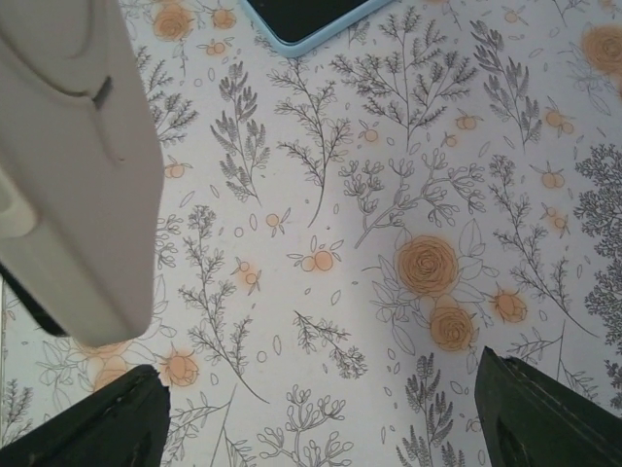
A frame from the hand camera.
The picture puts the flower-printed cloth at pixel x=492, y=186 at a depth of 11 in.
In terms of distance to the camera, between the spot at pixel x=529, y=208 and the spot at pixel x=170, y=24 the larger belongs to the spot at pixel x=170, y=24.
The segment joining the spot at pixel x=285, y=286 and the flower-printed cloth at pixel x=492, y=186 has a length of 6 in.
The depth of the spot at pixel x=585, y=355 is 10 in.
In camera coordinates, the spot at pixel x=285, y=286 has a depth of 10 in.
The distance from the camera to the spot at pixel x=315, y=86 comes out to 12 in.
The distance of the spot at pixel x=376, y=253 from the spot at pixel x=529, y=208 is about 4 in.
